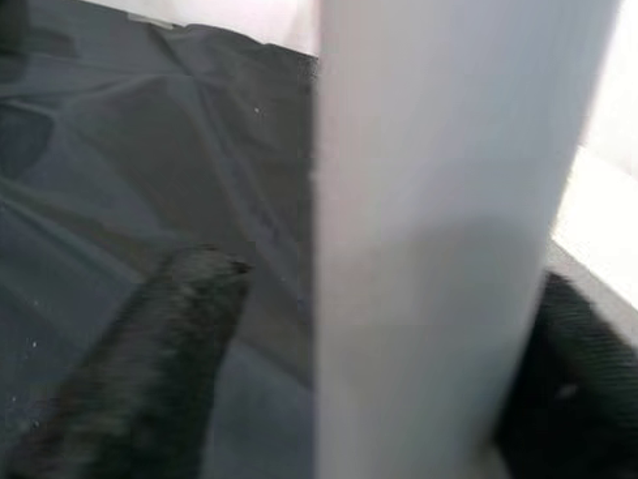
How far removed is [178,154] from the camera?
0.351 metres

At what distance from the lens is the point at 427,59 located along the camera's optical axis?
0.171 ft

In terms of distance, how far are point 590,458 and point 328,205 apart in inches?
1.65

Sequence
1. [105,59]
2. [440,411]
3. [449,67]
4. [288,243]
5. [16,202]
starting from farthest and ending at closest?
1. [105,59]
2. [288,243]
3. [16,202]
4. [440,411]
5. [449,67]

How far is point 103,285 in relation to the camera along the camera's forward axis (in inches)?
9.28

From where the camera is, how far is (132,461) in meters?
0.061

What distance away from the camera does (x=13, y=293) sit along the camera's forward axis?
8.47 inches

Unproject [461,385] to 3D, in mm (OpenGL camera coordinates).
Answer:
(19, -19, -71)

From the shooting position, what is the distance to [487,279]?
6.4cm

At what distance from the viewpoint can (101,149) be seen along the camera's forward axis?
32.2cm

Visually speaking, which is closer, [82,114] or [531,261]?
[531,261]

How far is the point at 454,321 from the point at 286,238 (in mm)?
256

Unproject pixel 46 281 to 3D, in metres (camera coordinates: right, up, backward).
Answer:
(-0.117, -0.018, -0.226)

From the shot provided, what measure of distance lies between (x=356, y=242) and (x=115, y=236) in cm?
22.7

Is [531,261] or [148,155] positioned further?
[148,155]

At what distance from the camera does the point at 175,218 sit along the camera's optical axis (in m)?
0.294

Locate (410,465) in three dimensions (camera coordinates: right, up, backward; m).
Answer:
(0.013, -0.032, -0.078)

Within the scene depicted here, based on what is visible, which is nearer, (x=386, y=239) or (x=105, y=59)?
(x=386, y=239)

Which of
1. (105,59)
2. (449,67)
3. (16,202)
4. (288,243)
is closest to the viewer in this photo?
(449,67)

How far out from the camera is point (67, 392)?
6.2 centimetres

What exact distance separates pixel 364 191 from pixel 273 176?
0.323 m

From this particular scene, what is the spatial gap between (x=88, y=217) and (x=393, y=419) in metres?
0.235

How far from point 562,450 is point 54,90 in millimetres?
388
